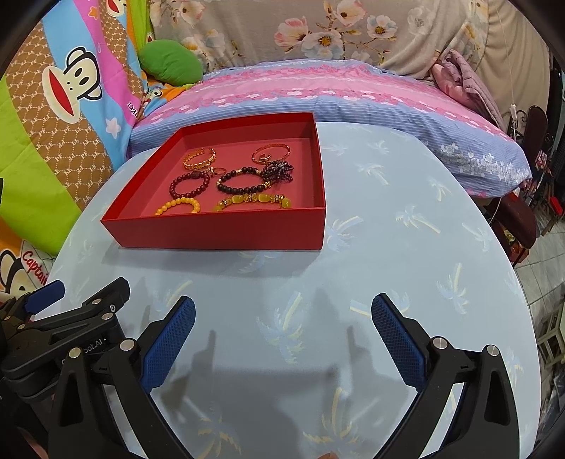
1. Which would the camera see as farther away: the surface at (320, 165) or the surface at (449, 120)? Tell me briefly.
The surface at (449, 120), it's more distant.
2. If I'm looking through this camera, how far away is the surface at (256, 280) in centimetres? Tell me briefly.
Roughly 18.4 cm.
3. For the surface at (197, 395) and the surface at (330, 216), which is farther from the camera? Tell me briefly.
Looks like the surface at (330, 216).
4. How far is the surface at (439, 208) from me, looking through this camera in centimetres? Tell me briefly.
Roughly 22.0 cm.
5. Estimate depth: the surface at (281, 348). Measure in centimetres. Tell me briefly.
It's about 14.6 cm away.
